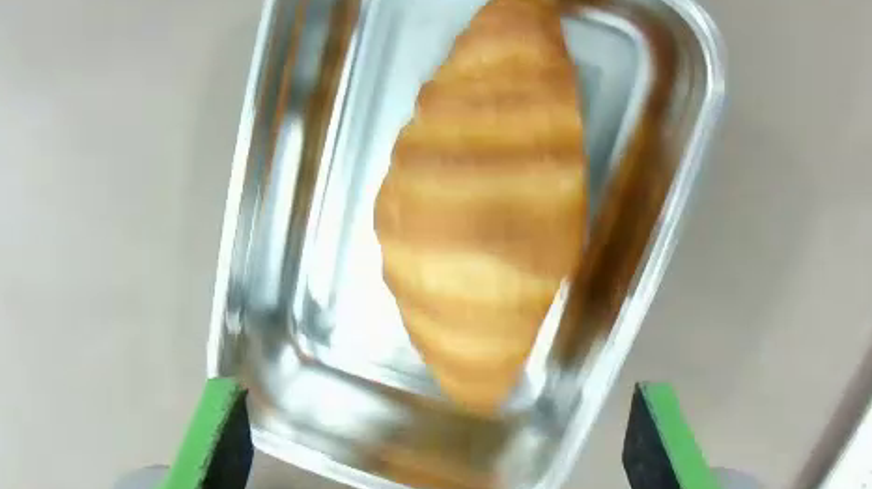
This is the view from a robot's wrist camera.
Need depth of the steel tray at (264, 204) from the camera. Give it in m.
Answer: 0.221
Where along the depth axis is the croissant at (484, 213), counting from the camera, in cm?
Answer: 19.6
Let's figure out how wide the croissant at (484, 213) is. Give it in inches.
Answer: 2.6
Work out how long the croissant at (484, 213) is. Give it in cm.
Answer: 11.1
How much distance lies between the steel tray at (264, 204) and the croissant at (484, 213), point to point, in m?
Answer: 0.076
